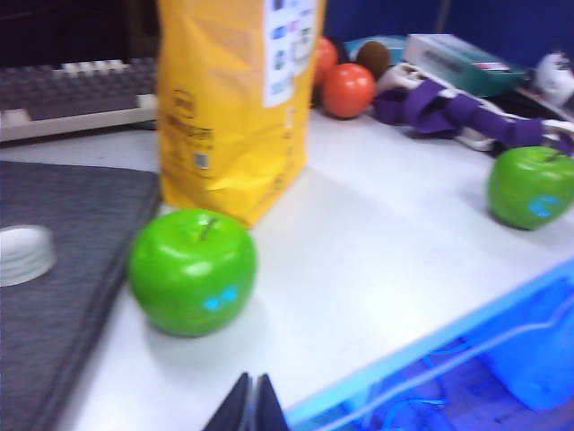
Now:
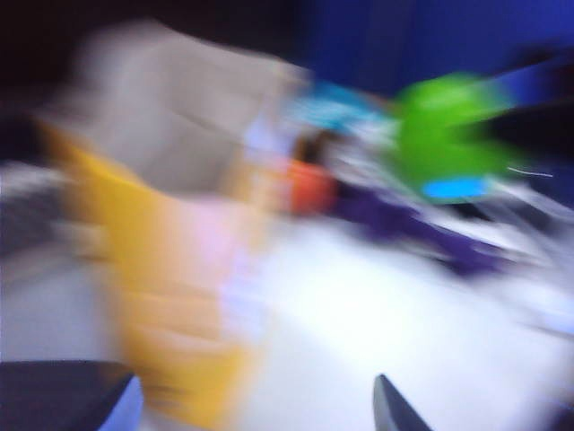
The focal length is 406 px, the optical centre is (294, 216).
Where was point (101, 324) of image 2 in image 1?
[151, 163]
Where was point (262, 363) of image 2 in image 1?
[296, 196]
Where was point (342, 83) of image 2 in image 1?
[388, 34]
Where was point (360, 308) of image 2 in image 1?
[397, 173]
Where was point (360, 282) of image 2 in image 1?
[398, 159]
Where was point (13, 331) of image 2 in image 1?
[74, 161]
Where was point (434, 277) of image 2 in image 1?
[478, 161]
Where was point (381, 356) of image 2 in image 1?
[417, 202]
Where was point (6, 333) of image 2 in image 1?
[69, 162]
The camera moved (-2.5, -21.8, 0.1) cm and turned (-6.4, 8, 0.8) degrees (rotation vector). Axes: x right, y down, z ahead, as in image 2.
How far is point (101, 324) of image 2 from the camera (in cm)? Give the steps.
Same point in image 1: (151, 163)
Lens distortion: small
Without the rotation = (151, 163) rotated by (6.4, -8, -0.8) degrees = (78, 114)
Parallax in y = 114 - 324 = -210 px
Pixels from centre = 114 - 216 = -102 px
Depth = (focal length * move down - pixels from centre * move ahead) / parallax = (406 * (-21.8) - (-102) * 0.1) / (-210) = (-8850.8 - (-10.2)) / (-210) = -8840.6 / (-210) = 42.1 cm
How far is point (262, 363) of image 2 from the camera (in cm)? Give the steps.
Same point in image 1: (296, 196)
Lens distortion: small
Without the rotation = (296, 196) rotated by (6.4, -8, -0.8) degrees = (238, 150)
Parallax in y = 150 - 363 = -213 px
Pixels from centre = 150 - 216 = -66 px
Depth = (focal length * move down - pixels from centre * move ahead) / parallax = (406 * (-21.8) - (-66) * 0.1) / (-213) = (-8850.8 - (-6.6)) / (-213) = -8844.2 / (-213) = 41.5 cm
